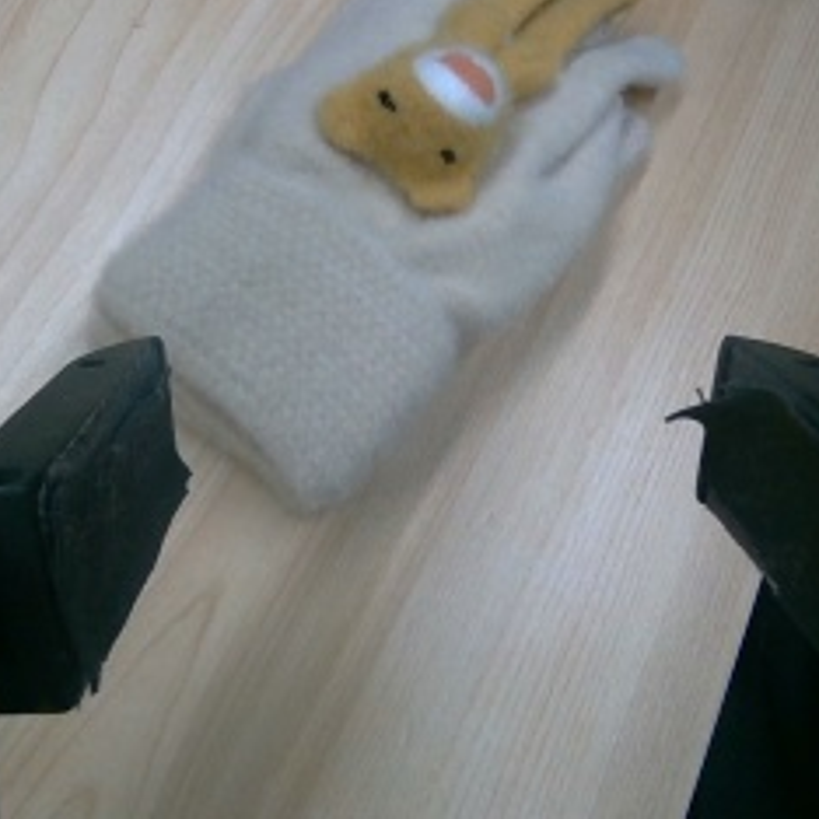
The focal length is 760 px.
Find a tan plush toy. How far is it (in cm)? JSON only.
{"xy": [411, 117], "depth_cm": 16.9}
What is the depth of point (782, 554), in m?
0.09
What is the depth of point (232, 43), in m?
0.23
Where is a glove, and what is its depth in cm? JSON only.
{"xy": [320, 299], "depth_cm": 16.6}
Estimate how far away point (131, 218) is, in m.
0.21
